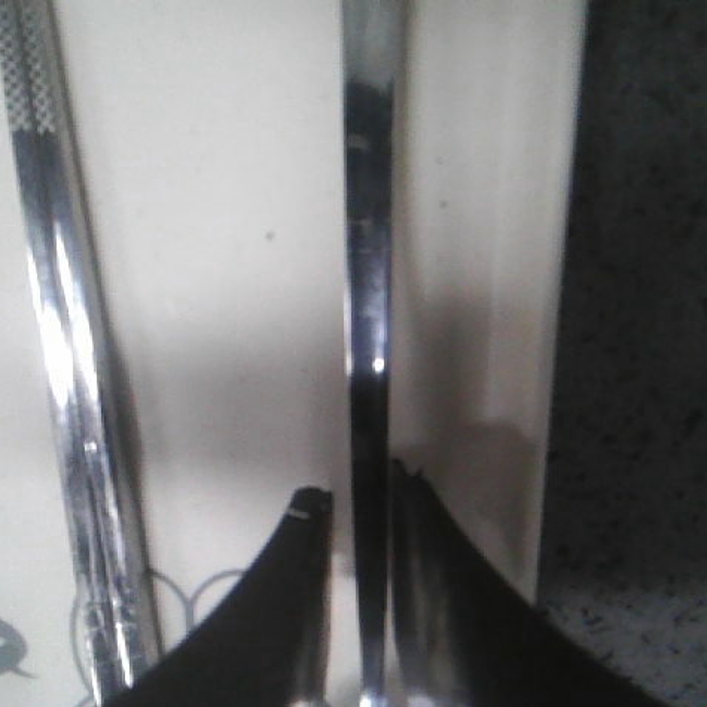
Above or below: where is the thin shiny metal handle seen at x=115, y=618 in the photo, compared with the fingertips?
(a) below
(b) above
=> a
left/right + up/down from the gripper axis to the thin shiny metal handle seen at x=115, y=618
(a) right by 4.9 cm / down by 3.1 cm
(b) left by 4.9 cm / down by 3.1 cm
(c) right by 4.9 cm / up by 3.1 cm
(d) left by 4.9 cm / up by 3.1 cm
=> b
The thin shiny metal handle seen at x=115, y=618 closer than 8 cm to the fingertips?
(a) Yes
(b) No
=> a
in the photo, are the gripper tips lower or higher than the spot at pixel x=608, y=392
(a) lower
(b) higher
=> a
